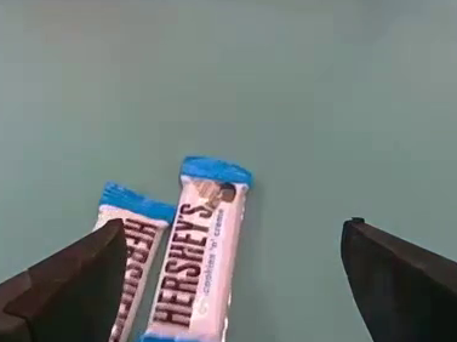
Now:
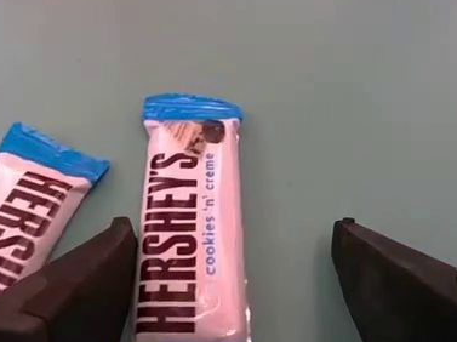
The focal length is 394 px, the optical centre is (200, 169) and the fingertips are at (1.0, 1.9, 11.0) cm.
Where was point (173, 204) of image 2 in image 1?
[190, 241]
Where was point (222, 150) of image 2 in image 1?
[230, 208]
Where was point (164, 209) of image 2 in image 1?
[183, 243]
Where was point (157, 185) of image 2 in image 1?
[182, 226]
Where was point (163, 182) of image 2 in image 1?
[185, 225]
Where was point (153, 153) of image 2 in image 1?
[182, 202]
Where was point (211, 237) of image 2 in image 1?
[210, 268]
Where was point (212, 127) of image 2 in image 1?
[227, 189]
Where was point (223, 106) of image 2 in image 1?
[240, 171]
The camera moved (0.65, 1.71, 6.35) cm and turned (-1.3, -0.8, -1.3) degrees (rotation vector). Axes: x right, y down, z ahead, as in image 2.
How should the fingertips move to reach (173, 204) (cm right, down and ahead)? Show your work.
In image 1: (190, 241)
Lens distortion: small
Without the rotation = (190, 241) rotated by (1.3, 0.8, 1.3) degrees = (194, 232)
Parallax in y = 232 - 204 = 28 px
Pixels from centre = 232 - 169 = 63 px
Depth = (focal length × move down - pixels from centre × move ahead) / parallax = (394 × 1.71 - 63 × 6.35) / 28 = (673.74 - 400.05) / 28 = 273.69 / 28 = 9.8 cm
Right of the camera = (x - centre x) × depth / focal length = (173 - 200) × 9.8 / 394 = -0.7 cm
Down from the camera = (y - centre y) × depth / focal length = (204 - 169) × 9.8 / 394 = 0.9 cm
Offset = (right, down, depth) - fingertips = (-0.7, 0.9, 9.8) - (1.0, 1.9, 11.0) = (-1.7, -1.0, -1.2) cm
Would closing now pinch that exact spot? maybe
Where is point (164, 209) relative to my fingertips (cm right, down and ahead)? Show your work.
In image 1: (183, 243)
Lens distortion: small
Without the rotation = (183, 243) rotated by (1.3, 0.8, 1.3) degrees = (187, 233)
Parallax in y = 233 - 209 = 24 px
Pixels from centre = 233 - 169 = 64 px
Depth = (focal length × move down - pixels from centre × move ahead) / parallax = (394 × 1.71 - 64 × 6.35) / 24 = (673.74 - 406.4) / 24 = 267.34 / 24 = 11.1 cm
Right of the camera = (x - centre x) × depth / focal length = (164 - 200) × 11.1 / 394 = -1.0 cm
Down from the camera = (y - centre y) × depth / focal length = (209 - 169) × 11.1 / 394 = 1.1 cm
Offset = (right, down, depth) - fingertips = (-1.0, 1.1, 11.1) - (1.0, 1.9, 11.0) = (-2.0, -0.8, 0.1) cm
Would closing now pinch that exact spot? maybe
